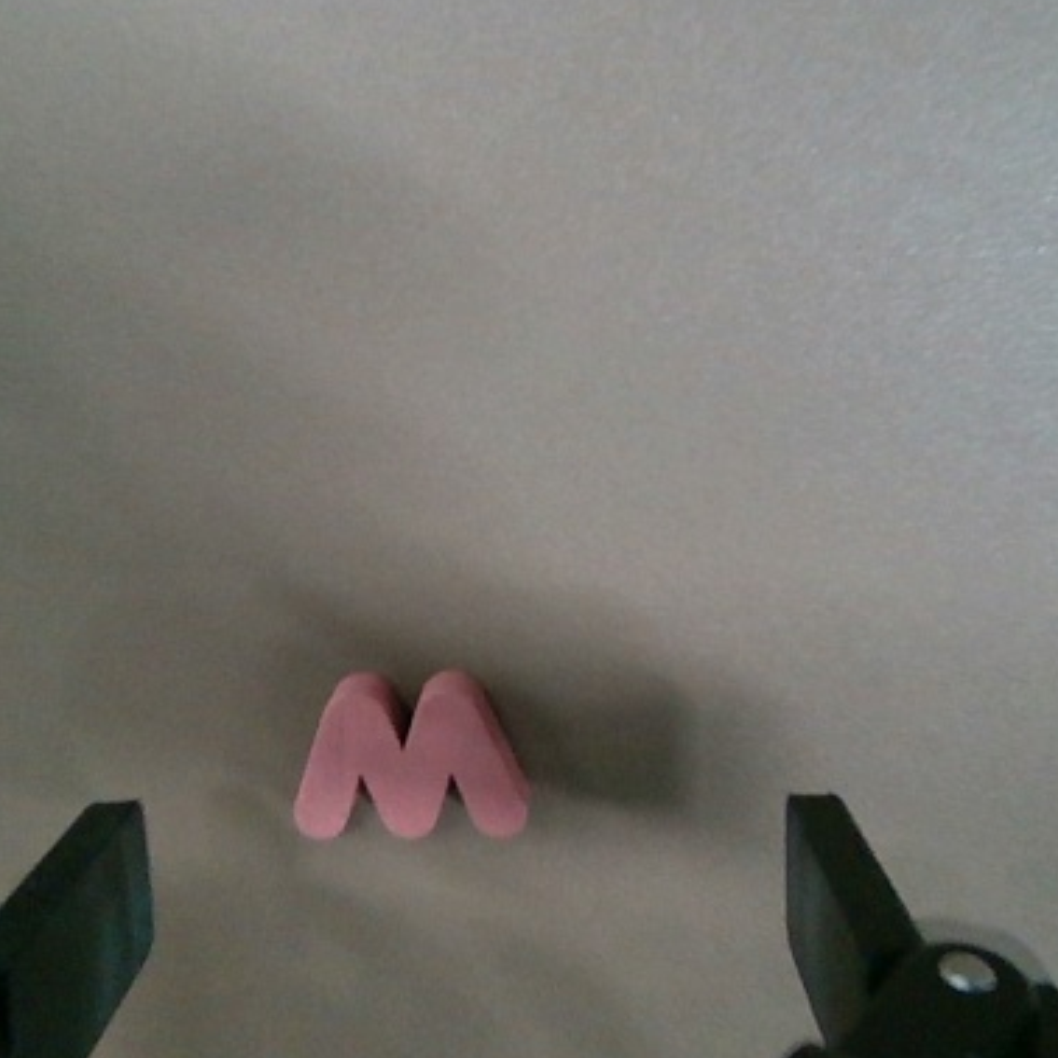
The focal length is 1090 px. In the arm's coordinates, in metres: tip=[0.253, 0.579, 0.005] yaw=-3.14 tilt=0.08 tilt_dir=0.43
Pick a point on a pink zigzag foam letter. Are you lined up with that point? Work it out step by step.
Pink zigzag foam letter: at (457, 743)
Going straight down, the gripper lands at: (472, 801)
Gap right in the picture ~ -0.002 m
Gap up in the picture ~ 0.009 m
Picture right, in the arm's axes = (cos(yaw), sin(yaw)) = (cos(-3.14), sin(-3.14)) = (-1.000, -0.002)
Picture up, in the arm's axes = (-sin(yaw), cos(yaw)) = (0.002, -1.000)
Move = gap right * picture right + gap up * picture up = -0.002 * (-1.000, -0.002) + 0.009 * (0.002, -1.000) = (0.002, -0.009) m
New position = tip + move = (0.253, 0.579) + (0.002, -0.009) = (0.255, 0.570) m
Distance to move = sqrt(0.002**2 + (-0.009)**2) = 0.009 m
Lined up (within 0.02 m)? 0.009 < 0.02, so yes
